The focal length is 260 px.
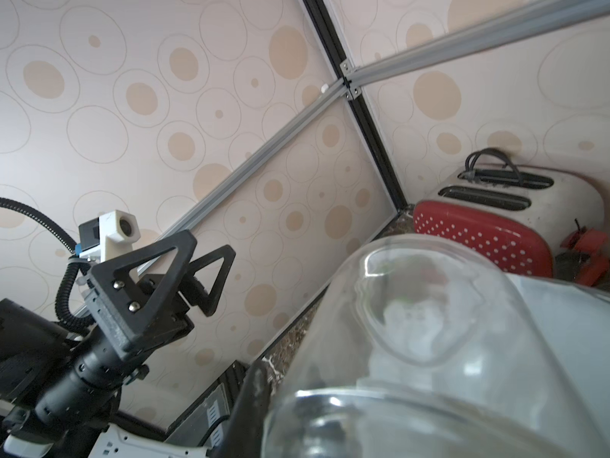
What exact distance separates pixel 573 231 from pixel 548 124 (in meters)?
0.17

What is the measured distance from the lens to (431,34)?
485mm

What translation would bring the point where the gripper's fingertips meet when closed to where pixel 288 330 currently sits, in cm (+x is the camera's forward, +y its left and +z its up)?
(68.9, 4.5, -24.0)

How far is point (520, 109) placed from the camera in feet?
1.54

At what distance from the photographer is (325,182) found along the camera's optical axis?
0.78 metres

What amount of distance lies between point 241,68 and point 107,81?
0.28m

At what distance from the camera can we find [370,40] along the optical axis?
58.6cm

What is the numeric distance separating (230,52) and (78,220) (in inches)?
18.82

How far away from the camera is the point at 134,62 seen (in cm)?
48.7

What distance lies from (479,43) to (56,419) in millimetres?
685

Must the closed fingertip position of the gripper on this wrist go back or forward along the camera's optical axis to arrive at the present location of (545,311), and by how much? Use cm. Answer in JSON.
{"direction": "forward", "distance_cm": 18.2}

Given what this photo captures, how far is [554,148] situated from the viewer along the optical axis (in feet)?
1.56

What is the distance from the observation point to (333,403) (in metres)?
0.12

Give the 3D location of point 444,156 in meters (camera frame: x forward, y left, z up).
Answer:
(0.659, -0.340, 0.166)

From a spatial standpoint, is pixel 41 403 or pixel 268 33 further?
pixel 268 33

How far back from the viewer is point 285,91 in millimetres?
649

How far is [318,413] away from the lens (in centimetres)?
6.8

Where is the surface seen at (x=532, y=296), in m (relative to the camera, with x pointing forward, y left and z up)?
(0.278, -0.227, -0.063)

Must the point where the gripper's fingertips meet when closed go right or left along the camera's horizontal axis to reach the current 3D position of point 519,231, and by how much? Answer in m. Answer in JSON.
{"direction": "right", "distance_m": 0.336}

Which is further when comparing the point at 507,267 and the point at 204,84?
the point at 204,84

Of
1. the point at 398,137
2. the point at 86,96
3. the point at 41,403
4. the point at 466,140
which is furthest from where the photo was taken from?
the point at 398,137

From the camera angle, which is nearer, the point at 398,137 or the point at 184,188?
the point at 184,188

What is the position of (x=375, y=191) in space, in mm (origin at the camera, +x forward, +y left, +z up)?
(880, -233, 116)

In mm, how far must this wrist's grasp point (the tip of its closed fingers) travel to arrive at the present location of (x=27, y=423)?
281

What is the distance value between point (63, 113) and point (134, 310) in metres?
0.51

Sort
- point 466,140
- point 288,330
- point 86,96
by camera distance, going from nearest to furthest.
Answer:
1. point 86,96
2. point 466,140
3. point 288,330

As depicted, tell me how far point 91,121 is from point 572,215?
0.86 m
